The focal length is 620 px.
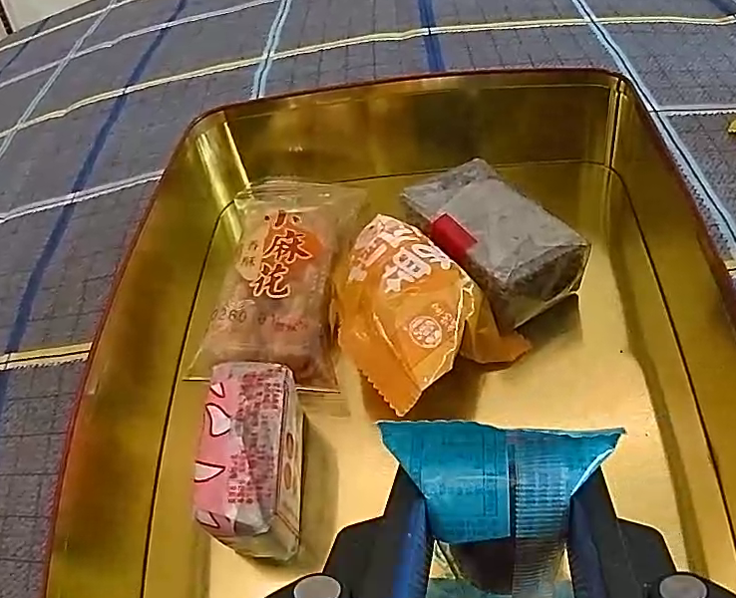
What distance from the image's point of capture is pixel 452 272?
0.17 metres

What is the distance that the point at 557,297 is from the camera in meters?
0.19

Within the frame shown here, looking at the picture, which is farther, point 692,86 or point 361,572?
point 692,86

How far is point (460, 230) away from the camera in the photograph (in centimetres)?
19.4

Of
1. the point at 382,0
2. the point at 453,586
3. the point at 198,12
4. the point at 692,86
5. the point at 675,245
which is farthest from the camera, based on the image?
the point at 198,12

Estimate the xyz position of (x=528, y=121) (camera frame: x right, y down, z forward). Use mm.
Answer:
(61, -71, 231)

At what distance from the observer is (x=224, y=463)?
0.15m

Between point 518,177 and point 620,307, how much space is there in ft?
0.25

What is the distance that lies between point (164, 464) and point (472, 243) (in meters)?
0.12

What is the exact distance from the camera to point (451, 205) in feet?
0.66

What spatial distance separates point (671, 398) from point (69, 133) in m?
0.38

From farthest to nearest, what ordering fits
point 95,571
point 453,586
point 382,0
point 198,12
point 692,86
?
1. point 198,12
2. point 382,0
3. point 692,86
4. point 95,571
5. point 453,586

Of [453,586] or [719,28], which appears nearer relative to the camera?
[453,586]

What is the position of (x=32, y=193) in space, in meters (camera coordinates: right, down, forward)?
(-0.203, -0.062, 0.323)

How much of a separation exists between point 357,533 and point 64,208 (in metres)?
0.28

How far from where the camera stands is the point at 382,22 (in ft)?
1.22

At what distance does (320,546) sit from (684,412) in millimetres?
116

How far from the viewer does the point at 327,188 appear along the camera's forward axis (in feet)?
0.80

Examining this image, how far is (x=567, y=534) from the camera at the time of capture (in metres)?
0.10

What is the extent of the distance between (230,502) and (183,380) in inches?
2.98

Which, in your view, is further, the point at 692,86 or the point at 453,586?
the point at 692,86

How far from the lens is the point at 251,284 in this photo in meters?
0.21

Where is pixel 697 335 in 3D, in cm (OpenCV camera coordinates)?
(9.7, 1.1, 16.3)
